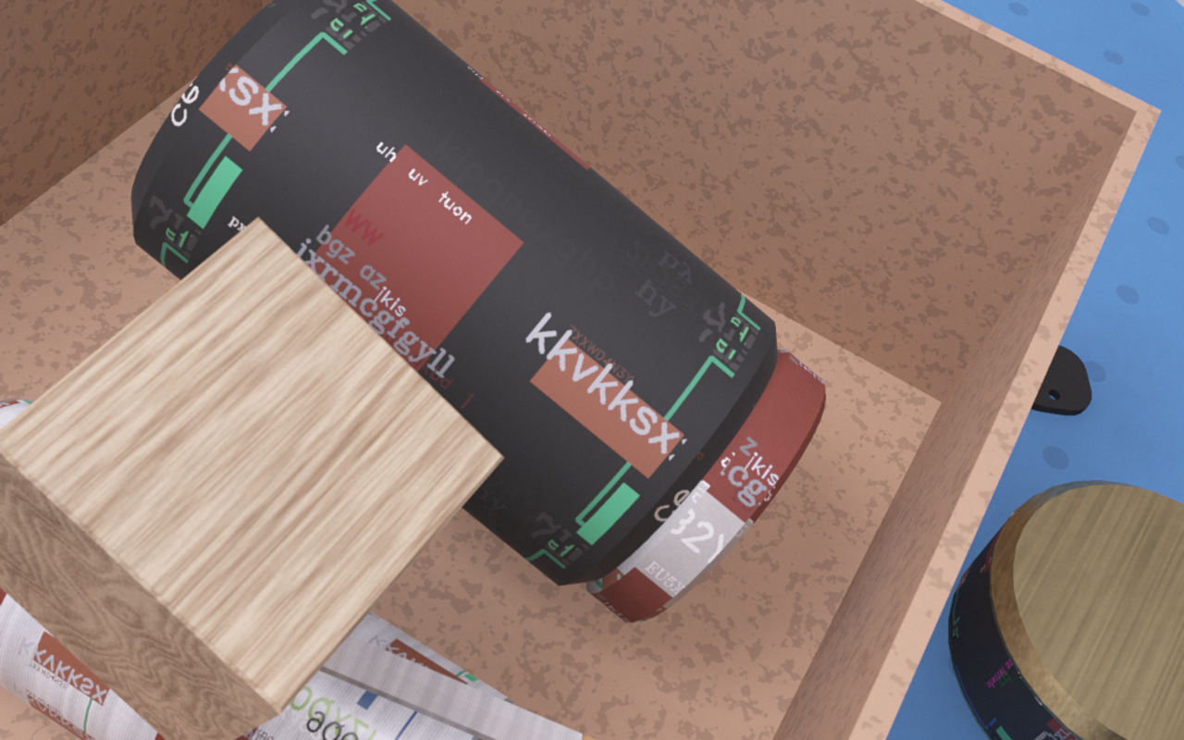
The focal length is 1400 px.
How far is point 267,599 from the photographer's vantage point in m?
0.216

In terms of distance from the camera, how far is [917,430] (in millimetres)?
411

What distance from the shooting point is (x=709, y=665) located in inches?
13.76

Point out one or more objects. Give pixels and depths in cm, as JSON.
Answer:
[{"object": "jar", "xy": [495, 290], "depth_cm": 29.1}]

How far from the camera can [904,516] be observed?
0.331 m

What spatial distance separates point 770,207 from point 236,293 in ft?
0.679

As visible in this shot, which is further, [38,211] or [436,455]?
[38,211]

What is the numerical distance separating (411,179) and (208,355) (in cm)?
7.9

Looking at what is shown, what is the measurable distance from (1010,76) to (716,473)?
12.6 cm

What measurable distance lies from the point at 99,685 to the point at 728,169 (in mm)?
222

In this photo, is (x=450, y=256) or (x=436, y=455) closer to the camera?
(x=436, y=455)

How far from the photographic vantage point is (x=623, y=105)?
406mm

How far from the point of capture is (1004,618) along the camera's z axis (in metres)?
0.341

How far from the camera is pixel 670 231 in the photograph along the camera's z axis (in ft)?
1.408

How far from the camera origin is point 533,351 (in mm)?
292

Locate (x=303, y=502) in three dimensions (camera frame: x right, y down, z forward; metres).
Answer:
(-0.046, 0.021, 0.224)

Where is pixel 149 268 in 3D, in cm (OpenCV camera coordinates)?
(-12.4, -2.8, 39.0)

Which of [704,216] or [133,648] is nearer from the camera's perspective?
[133,648]
